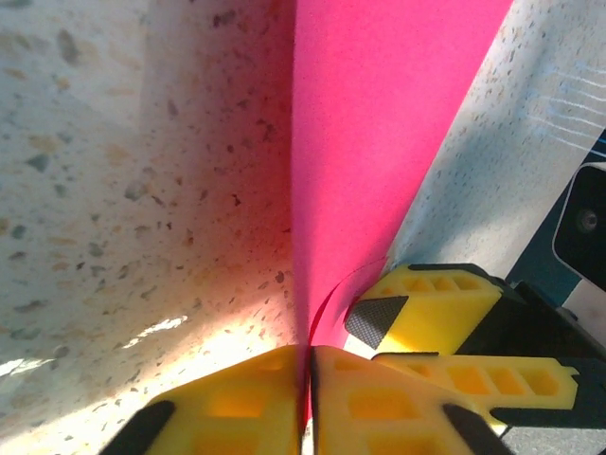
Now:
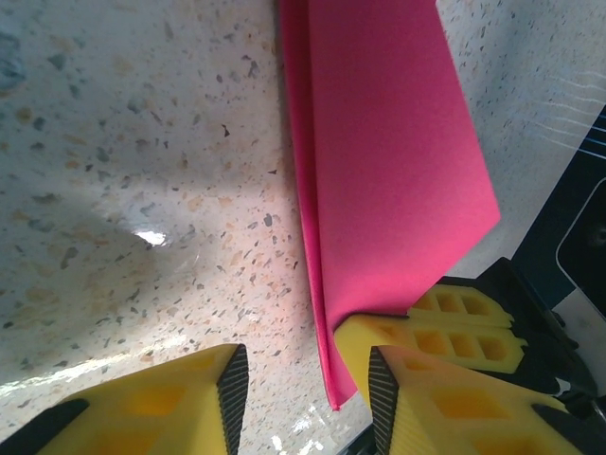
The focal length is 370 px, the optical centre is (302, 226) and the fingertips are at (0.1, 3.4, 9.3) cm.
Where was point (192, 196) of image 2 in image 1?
[199, 271]
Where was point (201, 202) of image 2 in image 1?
[208, 274]
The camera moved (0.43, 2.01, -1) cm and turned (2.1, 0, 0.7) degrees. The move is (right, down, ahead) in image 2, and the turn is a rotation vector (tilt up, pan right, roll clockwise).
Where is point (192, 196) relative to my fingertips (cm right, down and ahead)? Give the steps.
Match in image 1: (199, 271)
Lens distortion: small
With the camera's turn undone = (199, 271) rotated by (-2.1, 0, -0.7) degrees = (199, 286)
Disparity in y = 286 - 196 = 90 px
Pixels from centre = 286 - 226 = 60 px
Depth = (focal length · move down - pixels from centre · move ahead) / disparity = (370 · 2.01 - 60 · (-1)) / 90 = (743.7 - (-60)) / 90 = 803.7 / 90 = 8.9 cm
Right of the camera = (x - centre x) · depth / focal length = (192 - 302) · 8.9 / 370 = -2.6 cm
Down from the camera = (y - centre y) · depth / focal length = (196 - 226) · 8.9 / 370 = -0.7 cm
From the fingertips = (right, down, depth) - fingertips = (-2.6, -0.7, 8.9) - (0.1, 3.4, 9.3) = (-2.7, -4.1, -0.4) cm
Is that point where the fingertips would close? no
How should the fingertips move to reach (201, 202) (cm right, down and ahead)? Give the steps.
Match in image 1: (208, 274)
Lens distortion: small
With the camera's turn undone = (208, 274) rotated by (-2.1, 0, -0.7) degrees = (208, 289)
Disparity in y = 289 - 202 = 87 px
Pixels from centre = 289 - 226 = 63 px
Depth = (focal length · move down - pixels from centre · move ahead) / disparity = (370 · 2.01 - 63 · (-1)) / 87 = (743.7 - (-63)) / 87 = 806.7 / 87 = 9.3 cm
Right of the camera = (x - centre x) · depth / focal length = (201 - 302) · 9.3 / 370 = -2.5 cm
Down from the camera = (y - centre y) · depth / focal length = (202 - 226) · 9.3 / 370 = -0.6 cm
From the fingertips = (right, down, depth) - fingertips = (-2.5, -0.6, 9.3) - (0.1, 3.4, 9.3) = (-2.6, -4.0, 0.0) cm
Is that point where the fingertips would close? no
